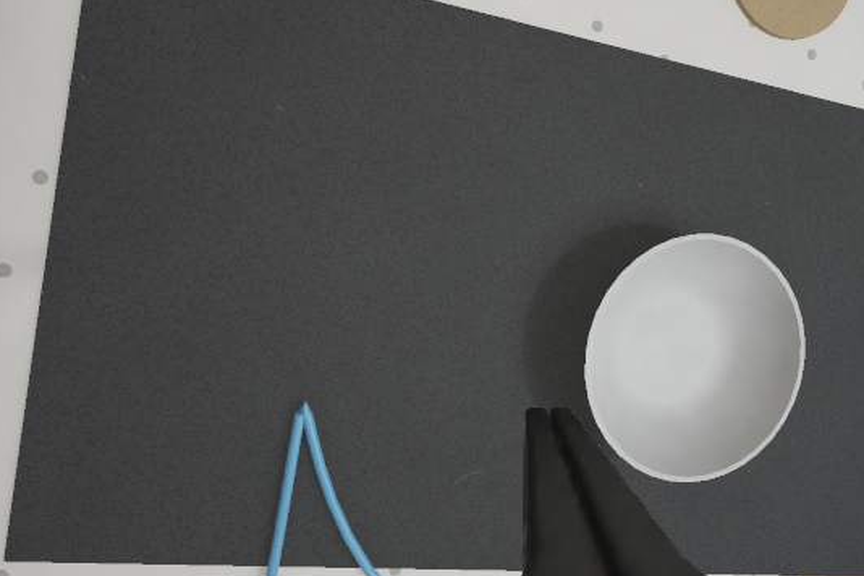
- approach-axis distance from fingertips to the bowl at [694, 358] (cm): 21.7
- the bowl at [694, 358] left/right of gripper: right
